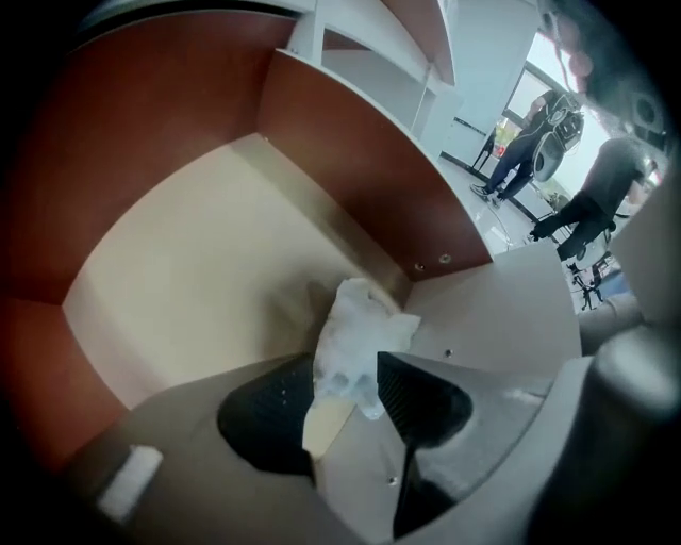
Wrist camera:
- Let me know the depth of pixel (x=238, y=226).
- ~11.8 cm.
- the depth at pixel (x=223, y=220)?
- ~11.2 cm.
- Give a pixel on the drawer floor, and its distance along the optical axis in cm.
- (x=201, y=265), 10.1 cm
